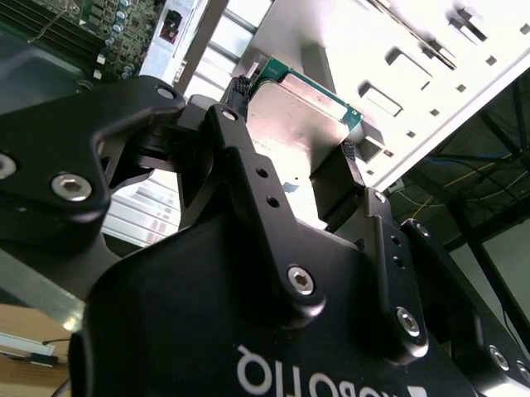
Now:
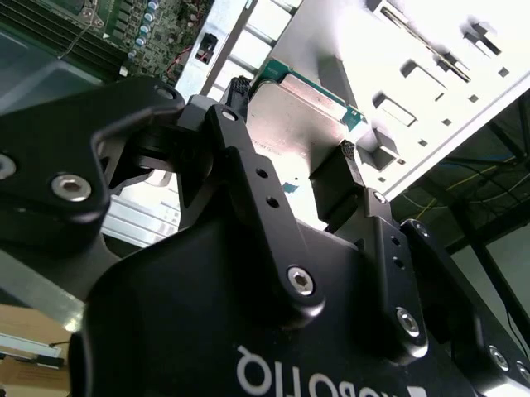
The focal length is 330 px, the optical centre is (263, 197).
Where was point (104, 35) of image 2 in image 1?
[81, 22]
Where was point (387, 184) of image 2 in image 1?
[375, 177]
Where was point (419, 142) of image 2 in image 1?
[407, 134]
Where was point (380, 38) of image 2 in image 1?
[363, 24]
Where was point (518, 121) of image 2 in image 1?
[514, 117]
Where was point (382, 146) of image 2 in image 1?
[367, 137]
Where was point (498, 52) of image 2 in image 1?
[483, 38]
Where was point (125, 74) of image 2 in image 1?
[103, 61]
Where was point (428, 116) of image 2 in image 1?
[415, 106]
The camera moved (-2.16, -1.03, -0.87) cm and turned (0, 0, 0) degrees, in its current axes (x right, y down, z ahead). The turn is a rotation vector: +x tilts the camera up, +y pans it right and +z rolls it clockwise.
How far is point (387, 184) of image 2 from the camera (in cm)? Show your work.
Match in image 1: (375, 177)
Lens distortion: small
Without the rotation = (375, 177) rotated by (0, 0, 0) degrees = (375, 177)
Shift in x = 375 − 387 = -12 px
Pixels from centre = 375 − 263 = 112 px
Depth = (focal length × move right − pixels from centre × move ahead) ÷ shift = (330 × (-2.16) − 112 × (-0.87)) ÷ (-12) = (-712.8 − (-97.44)) ÷ (-12) = -615.36 ÷ (-12) = 51.3 cm
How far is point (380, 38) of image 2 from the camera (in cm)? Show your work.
Match in image 1: (363, 24)
Lens distortion: small
Without the rotation = (363, 24) rotated by (0, 0, 0) degrees = (363, 24)
Shift in x = 363 − 380 = -17 px
Pixels from centre = 363 − 263 = 100 px
Depth = (focal length × move right − pixels from centre × move ahead) ÷ shift = (330 × (-2.16) − 100 × (-0.87)) ÷ (-17) = (-712.8 − (-87)) ÷ (-17) = -625.8 ÷ (-17) = 36.8 cm
